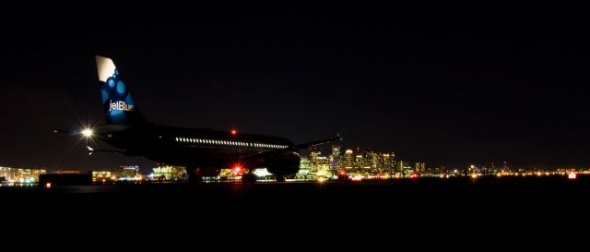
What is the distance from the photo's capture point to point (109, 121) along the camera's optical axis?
36.0m

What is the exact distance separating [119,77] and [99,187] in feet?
24.2

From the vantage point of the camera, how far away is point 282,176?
169 ft

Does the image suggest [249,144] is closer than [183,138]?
No

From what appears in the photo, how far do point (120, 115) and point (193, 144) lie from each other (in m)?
5.78

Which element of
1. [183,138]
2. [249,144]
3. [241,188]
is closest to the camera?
[241,188]

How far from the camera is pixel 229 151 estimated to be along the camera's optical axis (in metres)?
43.7

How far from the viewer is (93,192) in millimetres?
24641

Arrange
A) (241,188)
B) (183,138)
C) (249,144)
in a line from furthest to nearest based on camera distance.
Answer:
(249,144), (183,138), (241,188)

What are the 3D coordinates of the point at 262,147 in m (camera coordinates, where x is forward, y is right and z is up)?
(49.25, -2.81, -1.82)

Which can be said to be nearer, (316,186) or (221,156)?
(316,186)

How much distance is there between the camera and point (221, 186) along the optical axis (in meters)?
31.4

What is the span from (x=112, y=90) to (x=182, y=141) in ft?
19.0

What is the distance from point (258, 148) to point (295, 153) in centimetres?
341

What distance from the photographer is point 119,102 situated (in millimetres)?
36250

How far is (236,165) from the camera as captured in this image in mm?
44625

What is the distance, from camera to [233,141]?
147 feet

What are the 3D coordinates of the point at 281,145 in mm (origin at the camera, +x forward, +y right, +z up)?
(54094, -1261, -1827)

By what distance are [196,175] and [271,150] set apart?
800 centimetres

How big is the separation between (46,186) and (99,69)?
8.62 metres

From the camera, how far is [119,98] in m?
36.2

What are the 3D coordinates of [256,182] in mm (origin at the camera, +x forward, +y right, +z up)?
(47281, -3156, -4638)
